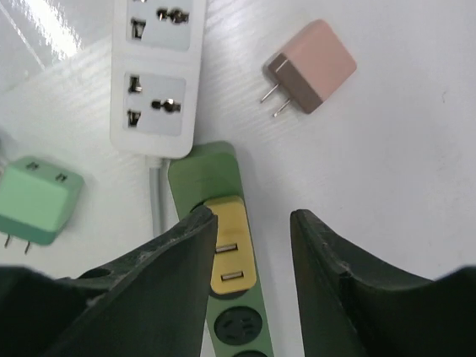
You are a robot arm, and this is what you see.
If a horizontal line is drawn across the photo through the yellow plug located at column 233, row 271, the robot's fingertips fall above it.
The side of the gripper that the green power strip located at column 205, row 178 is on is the left.
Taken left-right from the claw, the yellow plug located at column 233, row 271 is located 0.4 inches left.
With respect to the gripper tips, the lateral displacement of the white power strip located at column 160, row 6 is 2.0 inches left.
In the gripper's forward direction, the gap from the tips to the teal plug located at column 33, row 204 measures 1.3 inches.
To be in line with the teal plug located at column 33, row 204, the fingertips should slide 5.4 inches left.
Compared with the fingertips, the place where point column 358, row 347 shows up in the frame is lower.
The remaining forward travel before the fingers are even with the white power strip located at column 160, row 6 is 3.9 inches.
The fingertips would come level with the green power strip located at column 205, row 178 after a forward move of 2.0 inches.
